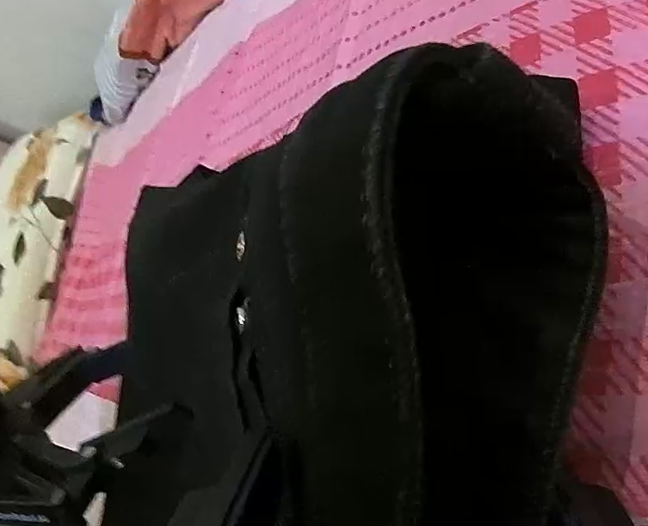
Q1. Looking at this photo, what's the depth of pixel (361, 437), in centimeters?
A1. approximately 8 cm

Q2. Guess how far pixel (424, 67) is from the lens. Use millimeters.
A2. approximately 79 mm

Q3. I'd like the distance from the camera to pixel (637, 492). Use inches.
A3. approximately 3 in

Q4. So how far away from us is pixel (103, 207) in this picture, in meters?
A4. approximately 0.60 m

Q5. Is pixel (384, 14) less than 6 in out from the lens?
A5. no

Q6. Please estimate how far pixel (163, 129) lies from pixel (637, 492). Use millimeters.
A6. approximately 496 mm

